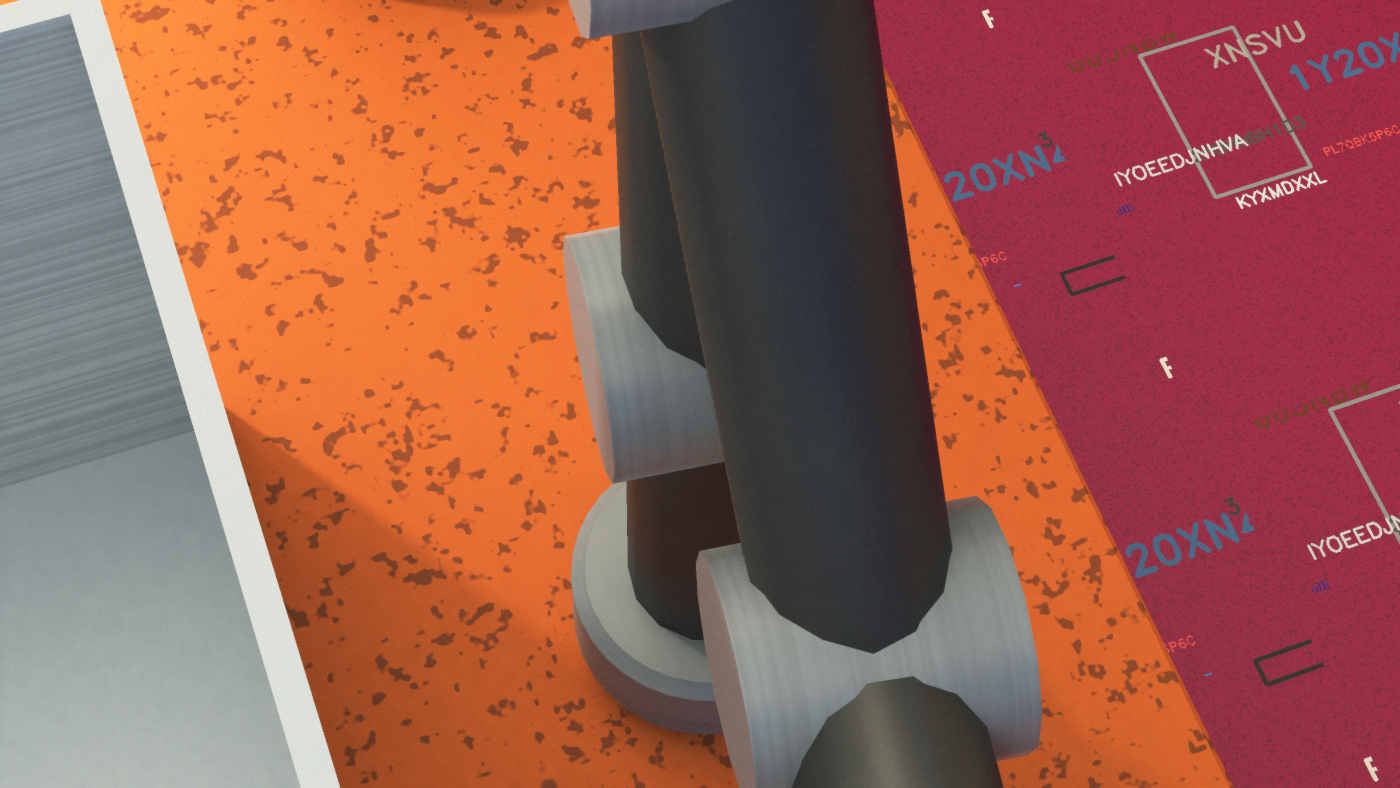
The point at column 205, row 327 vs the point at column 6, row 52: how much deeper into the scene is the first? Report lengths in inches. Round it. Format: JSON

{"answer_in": 8}

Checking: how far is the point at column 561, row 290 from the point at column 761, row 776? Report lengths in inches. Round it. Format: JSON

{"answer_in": 12}

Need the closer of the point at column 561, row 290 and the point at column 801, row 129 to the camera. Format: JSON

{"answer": "point at column 801, row 129"}

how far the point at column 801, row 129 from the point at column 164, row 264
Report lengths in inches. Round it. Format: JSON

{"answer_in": 7}

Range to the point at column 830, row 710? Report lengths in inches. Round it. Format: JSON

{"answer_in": 23}

